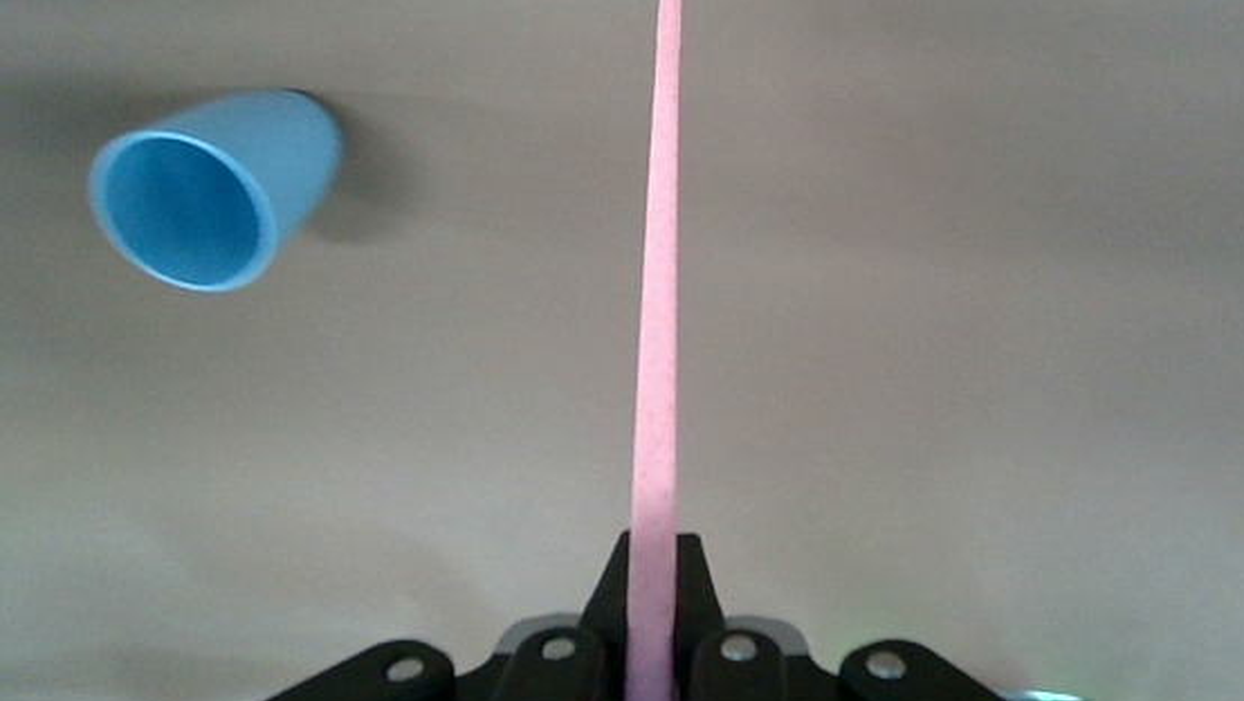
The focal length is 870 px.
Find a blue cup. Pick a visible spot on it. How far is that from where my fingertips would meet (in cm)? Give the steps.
Where the fingertips would meet: pixel (667, 585), depth ≈ 16.4 cm
Blue cup: pixel (203, 192), depth ≈ 44.0 cm
Forward = object depth - fingertip depth = 44.0 - 16.4 = 27.6 cm
Right of the fingertips ≈ -25.5 cm
Down from the fingertips ≈ -9.9 cm
Total distance = √(forward² + right² + down²) = √(27.6² + (-25.5)² + (-9.9)²) = 38.9 cm
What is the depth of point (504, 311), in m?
0.526
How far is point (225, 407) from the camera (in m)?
0.568
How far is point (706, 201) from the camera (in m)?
0.488
